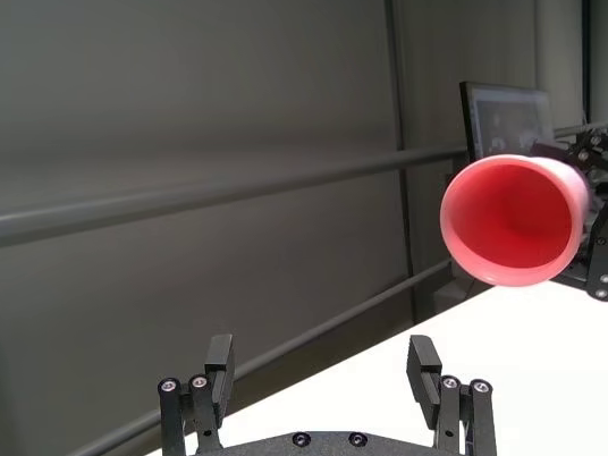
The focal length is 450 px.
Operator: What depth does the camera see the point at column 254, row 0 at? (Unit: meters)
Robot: 1.066 meters
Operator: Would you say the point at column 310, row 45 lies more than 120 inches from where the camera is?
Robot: nope
